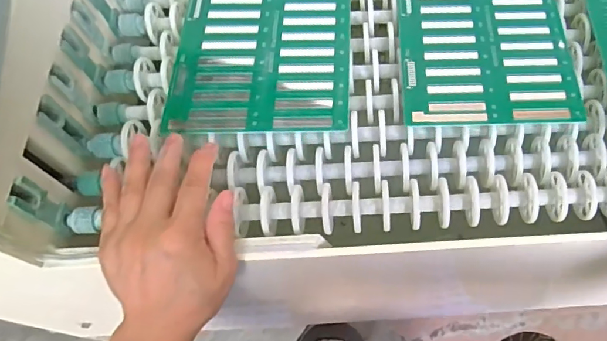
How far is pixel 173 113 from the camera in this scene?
0.432 metres

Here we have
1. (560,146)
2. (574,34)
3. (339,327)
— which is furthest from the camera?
(339,327)

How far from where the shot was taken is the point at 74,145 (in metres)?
0.442

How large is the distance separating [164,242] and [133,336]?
0.221 ft

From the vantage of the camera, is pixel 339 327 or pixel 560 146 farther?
pixel 339 327

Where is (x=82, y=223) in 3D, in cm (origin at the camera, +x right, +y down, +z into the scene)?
(-17.0, 4.3, 41.7)

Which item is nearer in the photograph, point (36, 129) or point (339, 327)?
point (36, 129)

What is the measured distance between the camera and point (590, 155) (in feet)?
1.241

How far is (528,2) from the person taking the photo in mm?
438

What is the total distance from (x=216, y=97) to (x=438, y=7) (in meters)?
0.227

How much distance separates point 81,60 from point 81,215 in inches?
5.49

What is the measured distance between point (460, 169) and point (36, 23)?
1.142 ft

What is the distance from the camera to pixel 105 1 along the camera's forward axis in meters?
0.502

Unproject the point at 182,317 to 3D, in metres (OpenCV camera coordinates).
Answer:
(-0.080, 0.102, 0.346)

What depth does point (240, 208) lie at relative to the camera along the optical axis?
1.318ft

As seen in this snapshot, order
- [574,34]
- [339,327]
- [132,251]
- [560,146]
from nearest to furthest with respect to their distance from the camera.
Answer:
1. [132,251]
2. [560,146]
3. [574,34]
4. [339,327]

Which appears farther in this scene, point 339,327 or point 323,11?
point 339,327

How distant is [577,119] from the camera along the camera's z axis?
372 millimetres

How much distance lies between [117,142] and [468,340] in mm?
1045

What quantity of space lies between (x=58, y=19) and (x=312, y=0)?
0.214 m

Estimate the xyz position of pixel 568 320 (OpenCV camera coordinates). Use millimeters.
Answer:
(698, 396, 1126)

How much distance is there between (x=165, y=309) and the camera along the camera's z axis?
344mm

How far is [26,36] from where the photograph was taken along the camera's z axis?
1.296 feet
